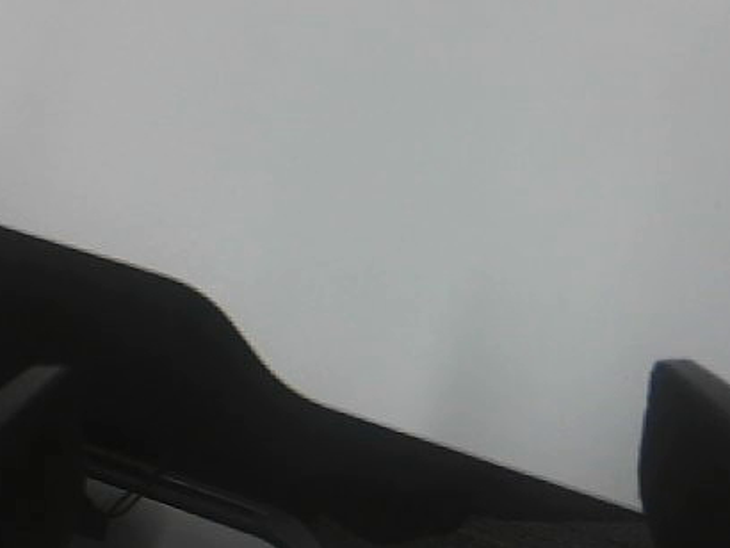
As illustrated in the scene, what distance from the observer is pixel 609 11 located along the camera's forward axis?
30.7cm

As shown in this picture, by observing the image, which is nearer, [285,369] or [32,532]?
[32,532]

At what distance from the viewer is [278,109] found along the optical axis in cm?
31.0

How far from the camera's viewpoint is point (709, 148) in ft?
0.990

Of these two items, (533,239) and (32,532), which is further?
(533,239)

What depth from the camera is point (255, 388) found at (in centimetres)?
30.4

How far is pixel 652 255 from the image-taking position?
0.300 m

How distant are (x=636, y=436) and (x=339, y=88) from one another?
15.3 cm

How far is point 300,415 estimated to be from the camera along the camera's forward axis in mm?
302

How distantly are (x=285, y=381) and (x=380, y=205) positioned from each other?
68 millimetres

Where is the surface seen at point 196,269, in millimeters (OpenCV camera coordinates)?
(-58, -2, 307)

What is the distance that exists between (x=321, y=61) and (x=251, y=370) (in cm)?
11.0

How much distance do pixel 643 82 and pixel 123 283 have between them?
0.631ft

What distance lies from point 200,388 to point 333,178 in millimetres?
84

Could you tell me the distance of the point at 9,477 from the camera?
3.91 inches

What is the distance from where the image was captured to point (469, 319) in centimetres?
30.1

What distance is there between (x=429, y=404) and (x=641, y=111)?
12.3 cm

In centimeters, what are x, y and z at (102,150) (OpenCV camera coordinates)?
(-9.3, -4.4, 31.2)

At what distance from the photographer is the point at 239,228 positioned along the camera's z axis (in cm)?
30.7

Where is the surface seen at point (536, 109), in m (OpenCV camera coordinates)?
(0.060, -0.057, 0.305)
